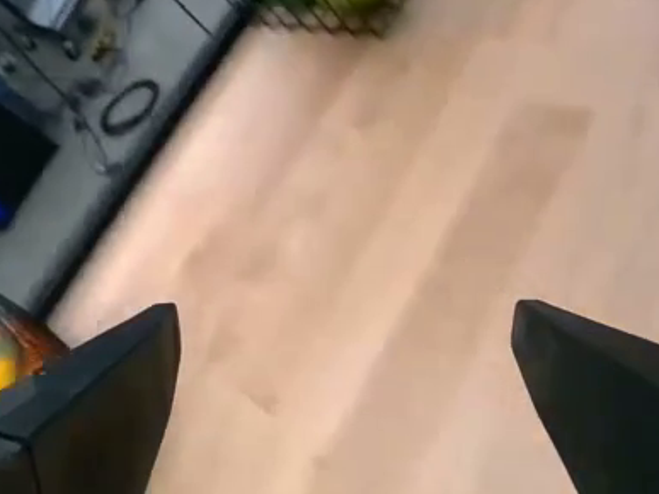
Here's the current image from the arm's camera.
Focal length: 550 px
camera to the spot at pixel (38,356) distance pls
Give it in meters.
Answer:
~0.395 meters
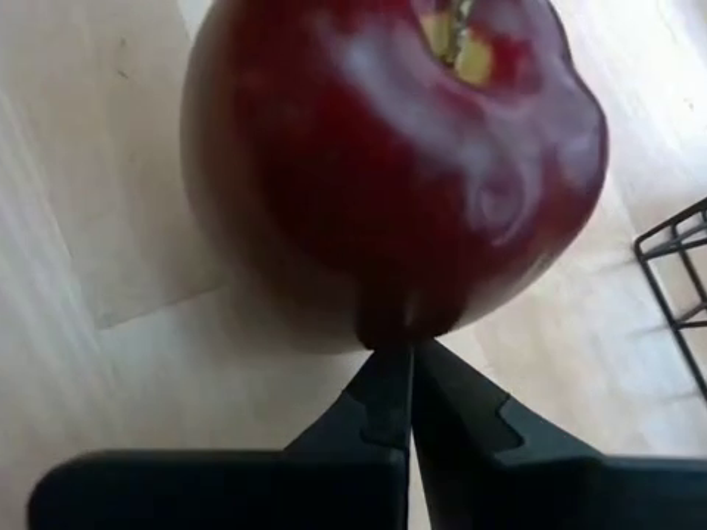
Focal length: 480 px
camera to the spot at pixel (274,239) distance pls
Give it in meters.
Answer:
~0.071 meters
